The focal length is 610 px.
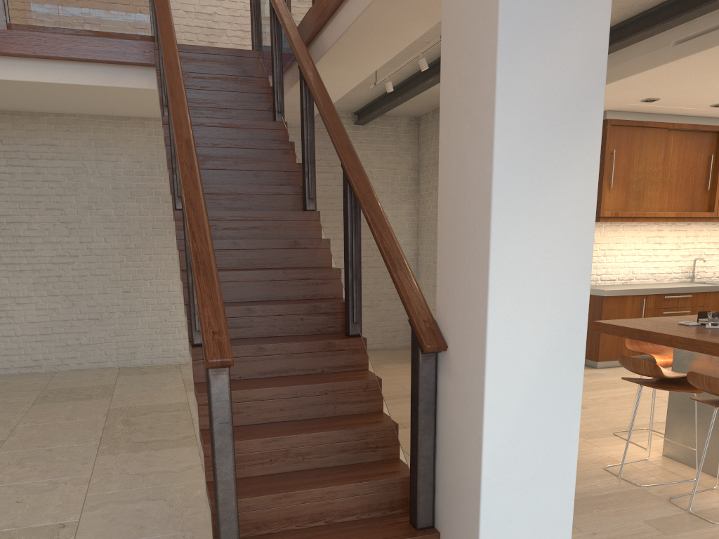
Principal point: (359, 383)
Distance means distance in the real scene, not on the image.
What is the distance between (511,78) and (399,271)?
0.98 meters

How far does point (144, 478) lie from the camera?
12.8ft

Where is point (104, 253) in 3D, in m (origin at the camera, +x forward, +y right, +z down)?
(7.12, -2.97, -1.52)

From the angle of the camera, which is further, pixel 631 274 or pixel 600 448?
pixel 631 274

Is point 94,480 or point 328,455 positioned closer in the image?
point 328,455

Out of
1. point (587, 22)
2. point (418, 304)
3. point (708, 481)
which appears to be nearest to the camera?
point (587, 22)

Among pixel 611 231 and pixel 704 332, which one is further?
pixel 611 231

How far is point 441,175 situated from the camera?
252cm

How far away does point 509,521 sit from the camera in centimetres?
249

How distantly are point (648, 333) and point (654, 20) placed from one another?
7.71 feet

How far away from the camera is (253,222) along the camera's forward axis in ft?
13.8

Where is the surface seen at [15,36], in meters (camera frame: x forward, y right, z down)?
(5.18, -2.91, -2.94)

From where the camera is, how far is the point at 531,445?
8.01ft

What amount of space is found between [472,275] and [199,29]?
6.26 meters

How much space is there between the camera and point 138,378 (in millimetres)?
6823

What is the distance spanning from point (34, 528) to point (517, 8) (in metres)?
3.26

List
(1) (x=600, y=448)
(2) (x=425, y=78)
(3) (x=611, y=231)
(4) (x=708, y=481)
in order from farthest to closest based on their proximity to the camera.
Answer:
(3) (x=611, y=231) → (2) (x=425, y=78) → (1) (x=600, y=448) → (4) (x=708, y=481)

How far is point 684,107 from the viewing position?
21.3 ft

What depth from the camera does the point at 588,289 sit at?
2.37 m

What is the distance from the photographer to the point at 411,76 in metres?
5.96

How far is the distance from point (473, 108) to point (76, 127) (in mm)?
6035

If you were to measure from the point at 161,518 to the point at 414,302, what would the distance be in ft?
6.02

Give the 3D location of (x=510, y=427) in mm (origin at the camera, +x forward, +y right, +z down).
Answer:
(2394, 589, 170)
